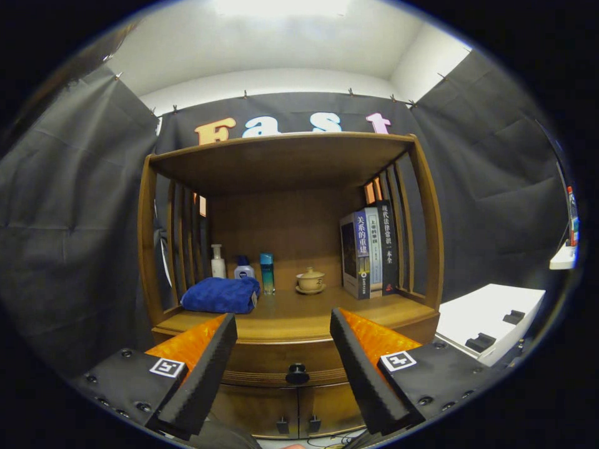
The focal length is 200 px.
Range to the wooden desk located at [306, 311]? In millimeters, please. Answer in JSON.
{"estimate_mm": 453}
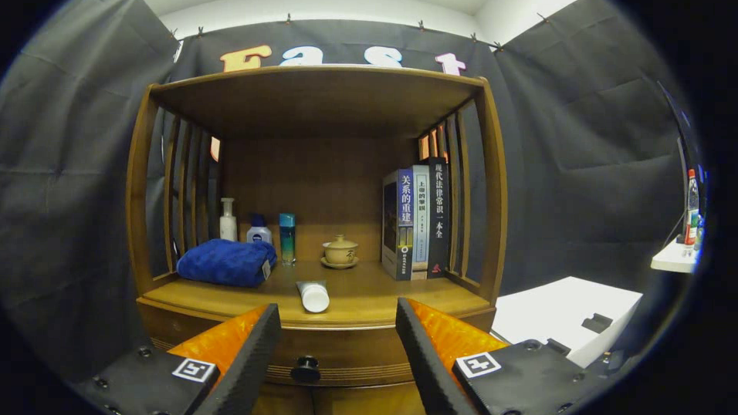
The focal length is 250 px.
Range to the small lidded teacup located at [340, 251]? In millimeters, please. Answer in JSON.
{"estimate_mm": 603}
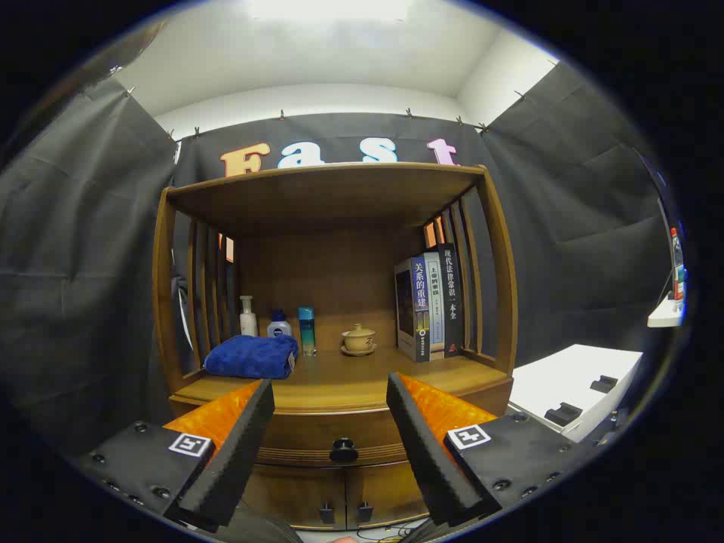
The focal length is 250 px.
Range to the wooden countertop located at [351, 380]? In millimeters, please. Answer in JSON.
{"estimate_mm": 436}
